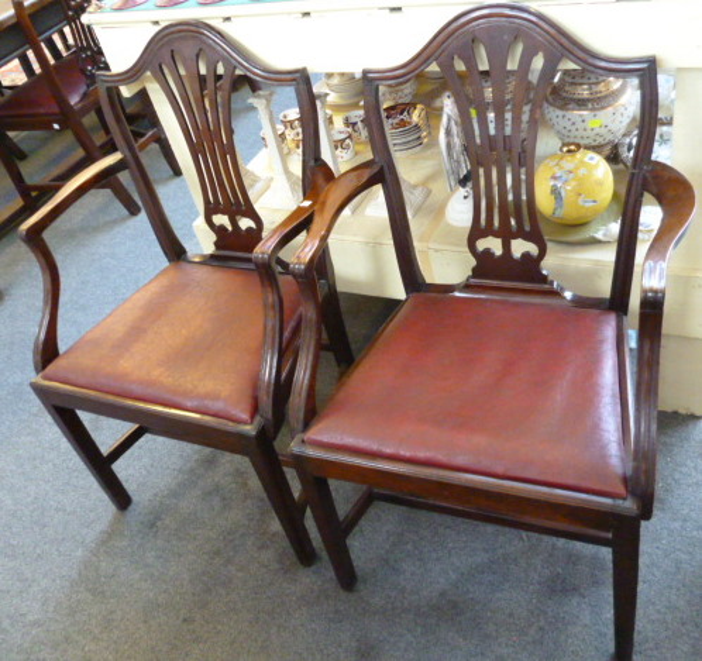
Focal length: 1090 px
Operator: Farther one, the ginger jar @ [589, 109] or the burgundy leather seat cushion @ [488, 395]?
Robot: The ginger jar.
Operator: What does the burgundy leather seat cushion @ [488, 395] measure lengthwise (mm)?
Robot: 465 millimeters.
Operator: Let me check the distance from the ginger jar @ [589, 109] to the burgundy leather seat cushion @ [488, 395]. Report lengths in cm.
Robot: 65.3 centimeters.
